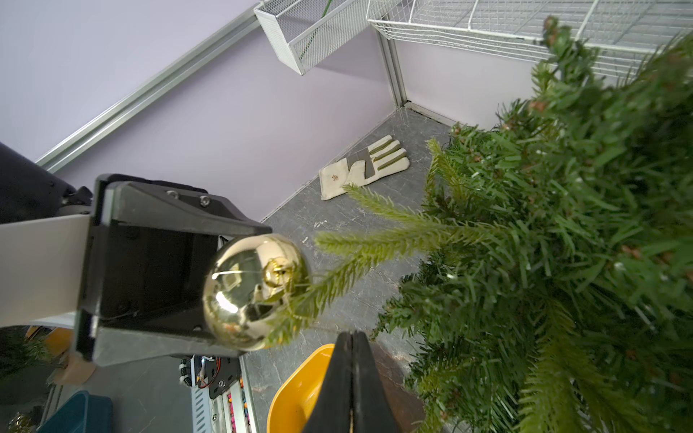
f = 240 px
1. Let me know the depth of point (528, 239).
Its depth is about 12.0 centimeters.
2. Depth of point (115, 150) from the viewer?
It's roughly 51.3 centimeters from the lens.
3. Please tell me the depth of point (233, 48) as seen from the camera.
Depth: 53.5 centimeters.
4. Tell me the distance from the viewpoint to point (191, 48).
Roughly 50.1 centimeters from the viewpoint.
